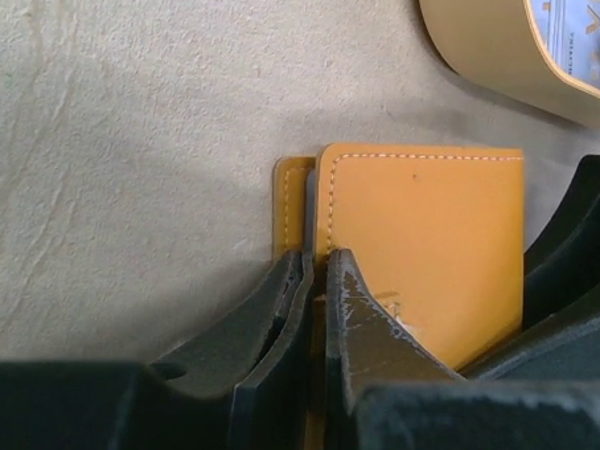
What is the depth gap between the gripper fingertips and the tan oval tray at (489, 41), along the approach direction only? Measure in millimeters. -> 59 mm
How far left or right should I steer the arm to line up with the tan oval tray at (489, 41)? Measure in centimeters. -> Right by 5.0 cm
